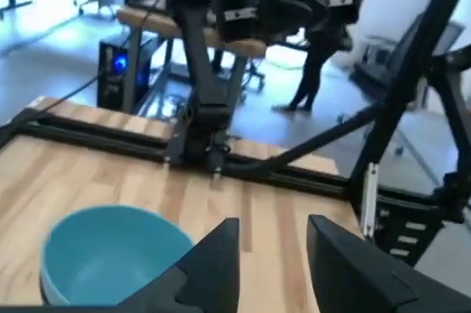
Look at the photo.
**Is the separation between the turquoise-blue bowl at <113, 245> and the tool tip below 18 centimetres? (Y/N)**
N

